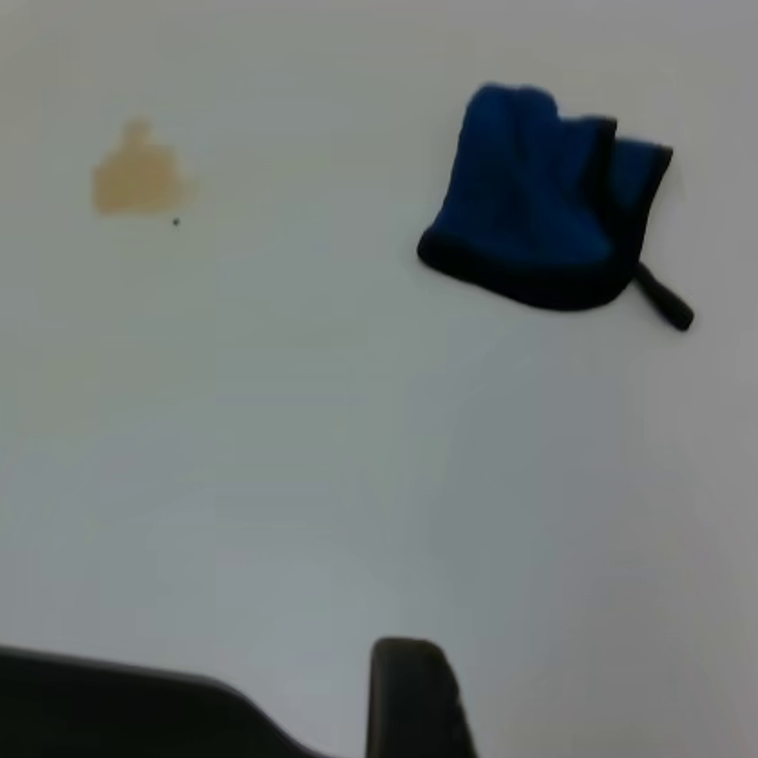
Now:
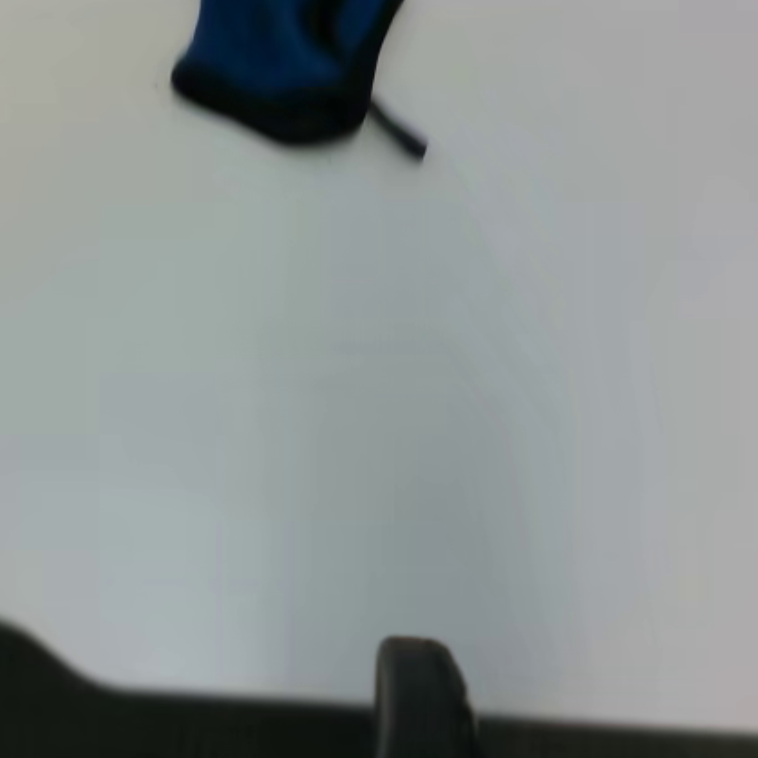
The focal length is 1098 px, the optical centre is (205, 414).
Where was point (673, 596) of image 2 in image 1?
out of view
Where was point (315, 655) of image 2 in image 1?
[539, 753]
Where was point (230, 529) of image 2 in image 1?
[453, 617]
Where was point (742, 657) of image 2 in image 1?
out of view
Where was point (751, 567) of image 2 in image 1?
out of view
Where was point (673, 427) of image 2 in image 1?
out of view
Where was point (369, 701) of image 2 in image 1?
out of view
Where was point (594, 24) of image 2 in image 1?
out of view
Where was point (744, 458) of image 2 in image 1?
out of view
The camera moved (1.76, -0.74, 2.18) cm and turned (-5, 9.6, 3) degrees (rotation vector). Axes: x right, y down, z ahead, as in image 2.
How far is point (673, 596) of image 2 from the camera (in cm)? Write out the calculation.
Same point in image 1: out of view, so can't triangulate
Estimated depth ≈ 45.8 cm
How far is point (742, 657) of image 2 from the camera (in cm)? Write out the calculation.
Same point in image 1: out of view, so can't triangulate
Estimated depth ≈ 44.9 cm
